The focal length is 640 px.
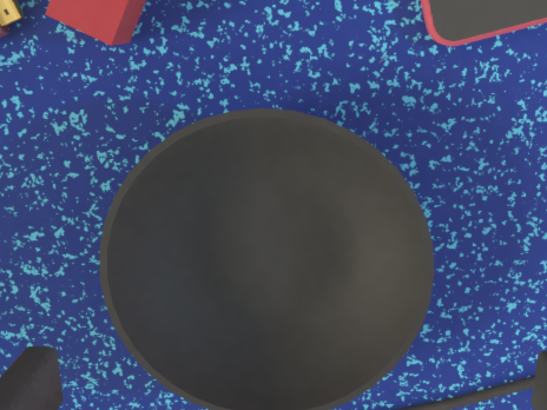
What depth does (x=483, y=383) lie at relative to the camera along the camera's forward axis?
0.972 ft

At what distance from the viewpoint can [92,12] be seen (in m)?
0.233

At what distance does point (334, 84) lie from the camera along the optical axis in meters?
0.261

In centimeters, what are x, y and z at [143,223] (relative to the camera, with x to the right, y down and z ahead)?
(-5.2, 0.7, 26.2)

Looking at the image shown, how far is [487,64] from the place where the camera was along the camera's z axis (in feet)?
0.836

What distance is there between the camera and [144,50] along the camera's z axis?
26.1cm

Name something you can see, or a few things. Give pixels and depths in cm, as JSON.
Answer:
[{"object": "bowl", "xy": [267, 264], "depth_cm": 28.0}]

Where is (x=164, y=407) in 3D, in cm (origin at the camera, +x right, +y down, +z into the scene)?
(-5.1, 9.5, 30.8)

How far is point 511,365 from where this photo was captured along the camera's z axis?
29.3 centimetres

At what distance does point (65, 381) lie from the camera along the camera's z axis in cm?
30.6

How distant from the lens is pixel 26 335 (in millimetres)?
300
